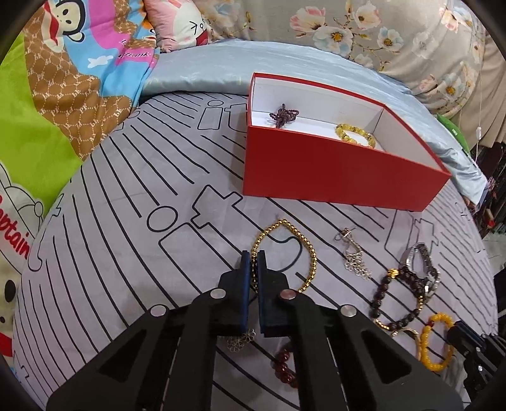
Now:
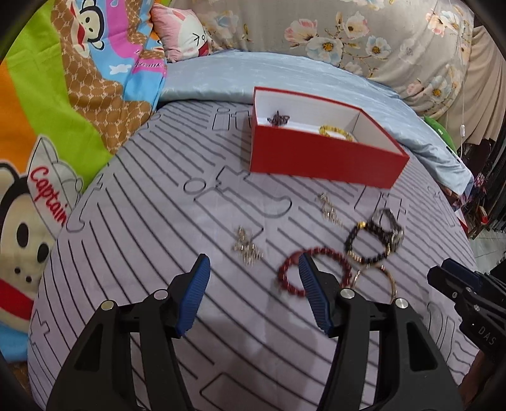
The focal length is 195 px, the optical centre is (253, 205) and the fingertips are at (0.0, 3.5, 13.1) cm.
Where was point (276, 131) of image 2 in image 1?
[278, 135]
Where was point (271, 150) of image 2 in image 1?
[271, 163]
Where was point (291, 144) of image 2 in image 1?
[297, 153]
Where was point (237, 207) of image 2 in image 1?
[218, 258]
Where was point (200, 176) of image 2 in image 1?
[171, 202]
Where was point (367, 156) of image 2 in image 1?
[399, 171]
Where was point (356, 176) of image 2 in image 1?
[386, 198]
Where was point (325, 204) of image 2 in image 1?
[349, 245]
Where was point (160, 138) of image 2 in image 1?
[130, 142]
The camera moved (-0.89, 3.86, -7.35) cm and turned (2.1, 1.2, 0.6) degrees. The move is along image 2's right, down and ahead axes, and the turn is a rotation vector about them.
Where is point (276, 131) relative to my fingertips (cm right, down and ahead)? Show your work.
Same point in image 1: (278, 135)
Lens distortion: too large to triangulate
Estimated depth: about 19.6 cm
Right of the camera: about 2.5 cm
Down from the camera: about -7.8 cm
From the fingertips = (right, down, depth) - fingertips = (2.5, -7.8, 19.6) - (0.0, 3.5, 13.1) = (2.5, -11.3, 6.5) cm
Between the fingers? no
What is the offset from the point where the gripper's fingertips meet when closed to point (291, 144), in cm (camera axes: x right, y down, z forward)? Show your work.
Same point in image 1: (297, 153)
Lens distortion: too large to triangulate
Estimated depth: about 20.7 cm
Right of the camera: about 4.2 cm
Down from the camera: about -6.8 cm
From the fingertips = (right, down, depth) - fingertips = (4.2, -6.8, 20.7) - (0.0, 3.5, 13.1) = (4.2, -10.3, 7.6) cm
Between the fingers? no
